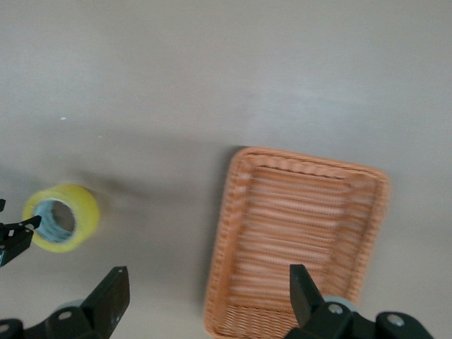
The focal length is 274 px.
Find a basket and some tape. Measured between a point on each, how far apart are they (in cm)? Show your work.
Basket: at (296, 233), depth: about 48.5 cm
Tape: at (86, 206), depth: about 46.2 cm
Difference across the image: about 36.6 cm
Depth difference = 48.5 - 46.2 = 2.3 cm
Straight-line distance = sqrt(difference across the image^2 + depth difference^2) = sqrt(36.6^2 + 2.3^2) = 36.7 cm
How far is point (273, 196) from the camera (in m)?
0.47
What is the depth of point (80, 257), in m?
0.51
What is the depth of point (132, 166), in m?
0.47
